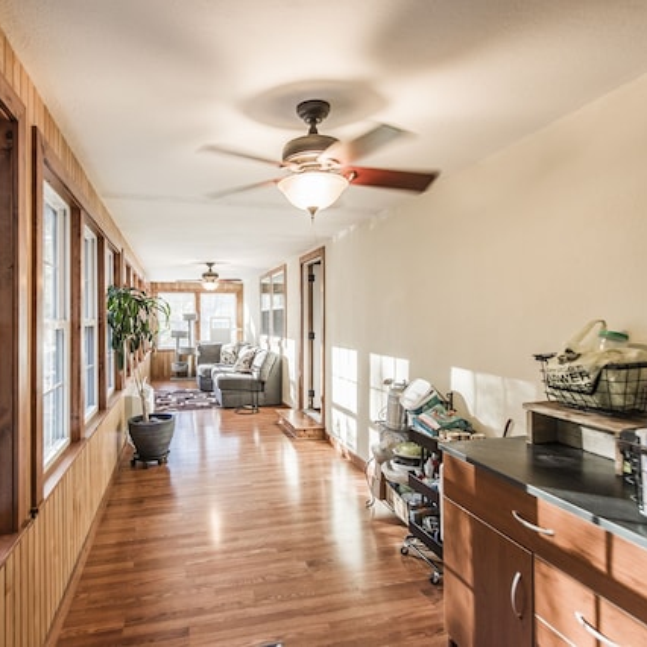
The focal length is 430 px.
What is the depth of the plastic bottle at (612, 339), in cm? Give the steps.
Edges: (599, 338), (629, 338)
Real size: about 12.0 cm
Apparent size = 629 - 599 = 30 px
Distance = focal length * real size / apparent size = 430 * 12.0 / 30 = 172.0 cm
